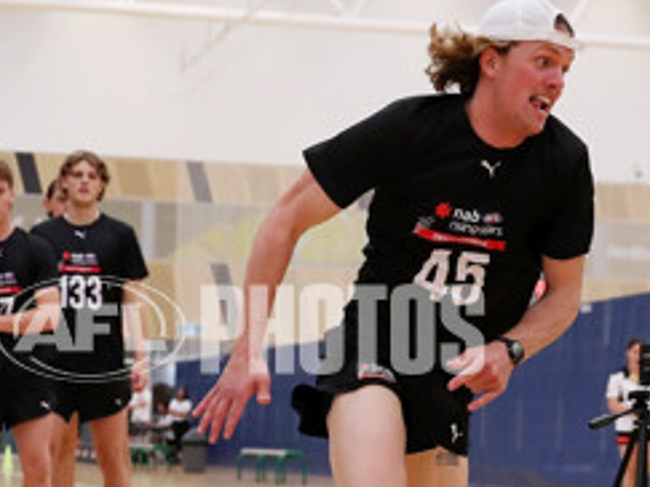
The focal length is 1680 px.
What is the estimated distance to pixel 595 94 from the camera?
87.8ft

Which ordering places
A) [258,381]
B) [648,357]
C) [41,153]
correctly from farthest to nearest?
[41,153], [648,357], [258,381]

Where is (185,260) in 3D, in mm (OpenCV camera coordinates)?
(-2193, 274, 26476)

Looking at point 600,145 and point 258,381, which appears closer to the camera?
point 258,381

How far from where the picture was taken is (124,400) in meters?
7.80

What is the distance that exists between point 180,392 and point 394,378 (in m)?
21.7

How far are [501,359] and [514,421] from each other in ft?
55.5

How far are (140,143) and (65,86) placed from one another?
1.41 metres

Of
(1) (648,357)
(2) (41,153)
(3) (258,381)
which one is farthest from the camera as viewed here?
(2) (41,153)

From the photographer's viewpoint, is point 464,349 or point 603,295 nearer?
point 464,349

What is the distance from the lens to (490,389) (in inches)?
141

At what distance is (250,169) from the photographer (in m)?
25.7

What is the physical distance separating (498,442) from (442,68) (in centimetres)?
1711

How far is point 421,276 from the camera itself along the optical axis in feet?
12.0

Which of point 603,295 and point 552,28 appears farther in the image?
point 603,295

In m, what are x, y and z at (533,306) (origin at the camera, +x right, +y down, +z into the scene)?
(0.48, 0.14, 3.87)

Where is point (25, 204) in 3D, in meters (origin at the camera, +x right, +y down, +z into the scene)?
(-4.62, -0.60, 25.82)

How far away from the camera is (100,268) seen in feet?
25.3

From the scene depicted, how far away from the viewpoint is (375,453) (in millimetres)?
3398

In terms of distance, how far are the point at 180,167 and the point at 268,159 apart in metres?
1.36

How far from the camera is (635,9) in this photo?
26.8 meters

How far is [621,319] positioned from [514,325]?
14.7 m

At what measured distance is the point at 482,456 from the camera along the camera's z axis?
2114cm
